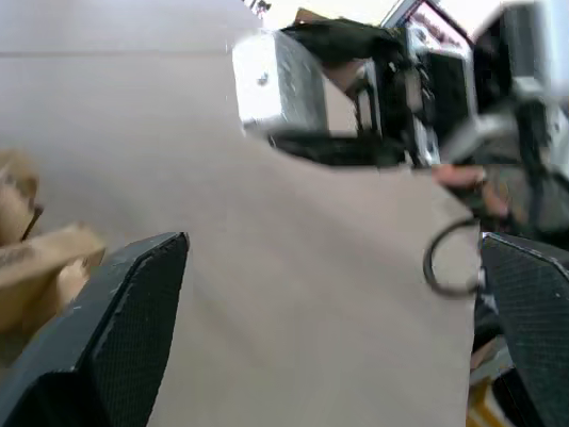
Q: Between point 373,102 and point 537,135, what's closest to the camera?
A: point 537,135
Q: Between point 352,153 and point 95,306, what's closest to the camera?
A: point 95,306
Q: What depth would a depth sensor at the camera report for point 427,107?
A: 0.208 metres
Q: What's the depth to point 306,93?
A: 0.195 metres
